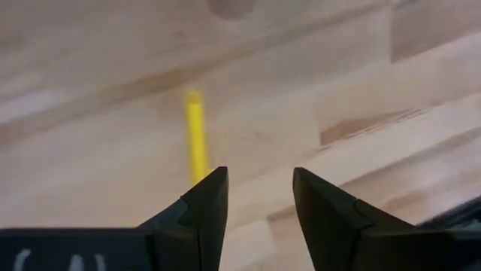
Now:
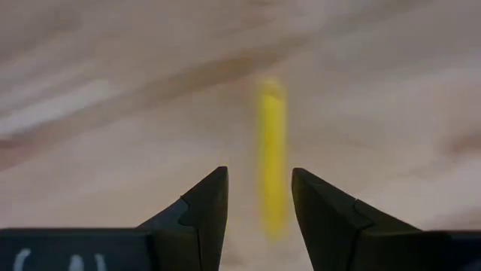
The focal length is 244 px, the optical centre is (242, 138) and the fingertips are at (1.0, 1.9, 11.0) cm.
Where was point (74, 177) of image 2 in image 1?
[22, 176]
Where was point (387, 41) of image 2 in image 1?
[278, 64]
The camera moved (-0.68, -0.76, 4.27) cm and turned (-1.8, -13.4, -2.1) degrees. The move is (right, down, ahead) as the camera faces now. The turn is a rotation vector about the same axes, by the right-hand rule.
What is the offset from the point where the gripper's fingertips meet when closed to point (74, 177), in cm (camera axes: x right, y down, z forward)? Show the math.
Match in image 1: (22, 176)
Lens distortion: small
With the camera's turn undone = (22, 176) rotated by (1.8, 13.4, 2.1) degrees = (108, 157)
Disparity in x = 108 - 74 = 34 px
Pixels from centre = 108 - 242 = -134 px
Depth = (focal length * move right - pixels from centre * move ahead) / disparity = (244 * (-0.68) - (-134) * 4.27) / 34 = (-165.92 - (-572.18)) / 34 = 406.26 / 34 = 11.9 cm
Right of the camera = (x - centre x) * depth / focal length = (74 - 242) * 11.9 / 244 = -8.2 cm
Down from the camera = (y - centre y) * depth / focal length = (177 - 138) * 11.9 / 244 = 1.9 cm
From the fingertips = (right, down, depth) - fingertips = (-8.2, 1.9, 11.9) - (1.0, 1.9, 11.0) = (-9.2, 0.0, 0.9) cm
Would the fingertips close on that exact spot? no
